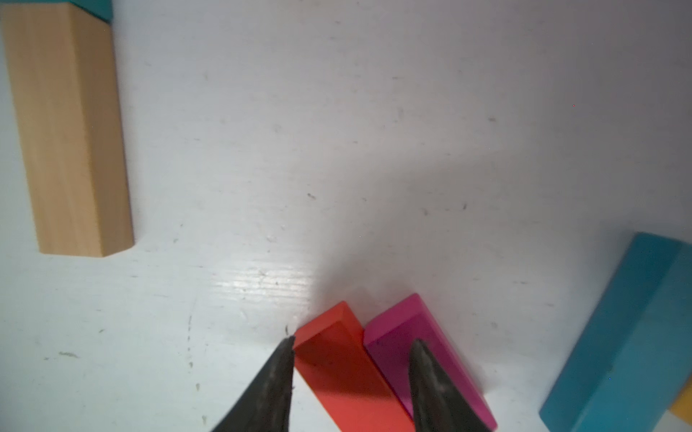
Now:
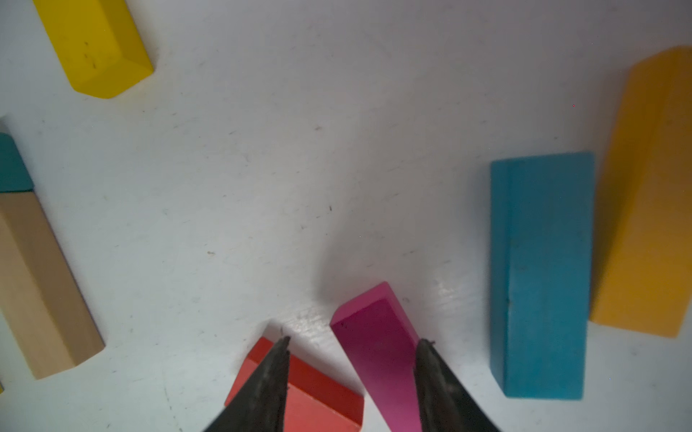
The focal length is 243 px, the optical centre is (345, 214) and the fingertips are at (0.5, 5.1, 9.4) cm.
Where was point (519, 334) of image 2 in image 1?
[602, 400]
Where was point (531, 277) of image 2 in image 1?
[644, 354]
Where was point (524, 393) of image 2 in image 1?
out of view
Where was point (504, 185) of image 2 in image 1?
[649, 260]
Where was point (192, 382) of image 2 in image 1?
[226, 321]
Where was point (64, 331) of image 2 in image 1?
[102, 212]
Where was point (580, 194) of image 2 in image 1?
out of view
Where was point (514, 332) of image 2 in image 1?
[598, 398]
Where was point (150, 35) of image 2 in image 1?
out of view
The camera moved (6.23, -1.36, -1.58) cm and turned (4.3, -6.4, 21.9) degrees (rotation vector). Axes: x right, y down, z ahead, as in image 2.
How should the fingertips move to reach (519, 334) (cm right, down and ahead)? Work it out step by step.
In image 1: (602, 400)
Lens distortion: small
With the camera's turn undone = (602, 400) rotated by (-4.3, 6.4, -21.9) degrees = (754, 322)
Disparity in x = 754 - 519 = 235 px
Pixels from centre = 754 - 345 = 409 px
Depth = (focal length · move right - pixels from centre · move ahead) / disparity = (243 · 6.23 - 409 · (-1.58)) / 235 = (1513.89 - (-646.22)) / 235 = 2160.11 / 235 = 9.2 cm
Right of the camera ≈ 6.6 cm
Down from the camera ≈ 4.2 cm
From the fingertips = (right, down, depth) - fingertips = (6.6, 4.2, 9.2) - (0.5, 5.1, 9.4) = (6.1, -0.9, -0.2) cm
Between the fingers? no
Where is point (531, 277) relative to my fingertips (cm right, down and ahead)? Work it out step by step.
In image 1: (644, 354)
Lens distortion: small
With the camera's turn undone = (644, 354) rotated by (-4.3, 6.4, -21.9) degrees = (780, 250)
Disparity in x = 780 - 531 = 249 px
Pixels from centre = 780 - 345 = 435 px
Depth = (focal length · move right - pixels from centre · move ahead) / disparity = (243 · 6.23 - 435 · (-1.58)) / 249 = (1513.89 - (-687.3)) / 249 = 2201.19 / 249 = 8.8 cm
Right of the camera ≈ 6.8 cm
Down from the camera ≈ 2.1 cm
From the fingertips = (right, down, depth) - fingertips = (6.8, 2.1, 8.8) - (0.5, 5.1, 9.4) = (6.3, -3.0, -0.6) cm
Between the fingers? no
